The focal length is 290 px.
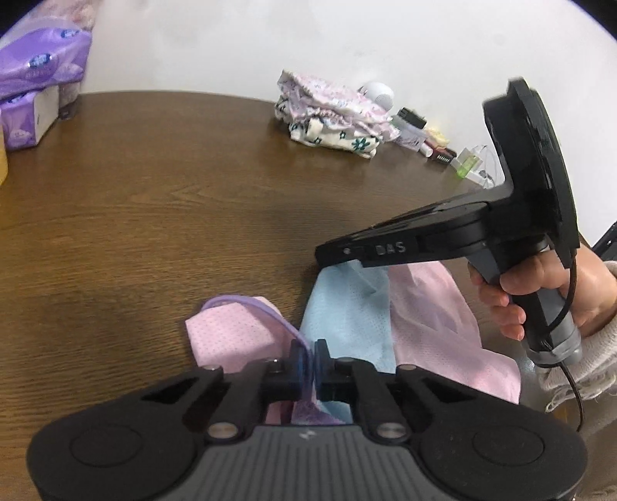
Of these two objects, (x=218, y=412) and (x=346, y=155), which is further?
(x=346, y=155)

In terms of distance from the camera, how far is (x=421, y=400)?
0.071 metres

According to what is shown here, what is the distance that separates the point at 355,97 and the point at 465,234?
415 mm

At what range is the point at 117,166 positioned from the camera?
0.238 metres

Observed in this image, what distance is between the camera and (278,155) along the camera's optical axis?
0.369m

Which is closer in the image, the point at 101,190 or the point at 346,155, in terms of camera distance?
the point at 101,190

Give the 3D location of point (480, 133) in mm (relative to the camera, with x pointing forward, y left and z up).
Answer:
(865, -667, 563)

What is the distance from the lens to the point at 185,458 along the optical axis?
46 mm

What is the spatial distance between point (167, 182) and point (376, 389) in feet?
0.882

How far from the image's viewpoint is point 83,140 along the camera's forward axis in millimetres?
242

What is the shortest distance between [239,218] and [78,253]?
0.150m

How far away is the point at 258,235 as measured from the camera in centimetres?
25.5

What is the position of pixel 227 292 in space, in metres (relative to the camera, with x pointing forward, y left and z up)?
(0.205, 0.060, -0.010)

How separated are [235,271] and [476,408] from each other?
193mm

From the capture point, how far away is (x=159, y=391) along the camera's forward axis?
74mm

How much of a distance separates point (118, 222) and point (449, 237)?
242 mm

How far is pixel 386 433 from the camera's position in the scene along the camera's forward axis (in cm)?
5.7

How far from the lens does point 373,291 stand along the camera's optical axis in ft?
0.785

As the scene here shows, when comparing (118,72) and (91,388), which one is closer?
(91,388)

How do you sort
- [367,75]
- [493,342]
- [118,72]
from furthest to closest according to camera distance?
[367,75]
[118,72]
[493,342]

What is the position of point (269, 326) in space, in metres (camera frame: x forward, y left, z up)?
(0.181, 0.026, -0.031)

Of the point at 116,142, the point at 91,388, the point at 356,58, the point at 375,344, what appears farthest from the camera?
the point at 356,58

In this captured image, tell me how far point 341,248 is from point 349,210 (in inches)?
6.55
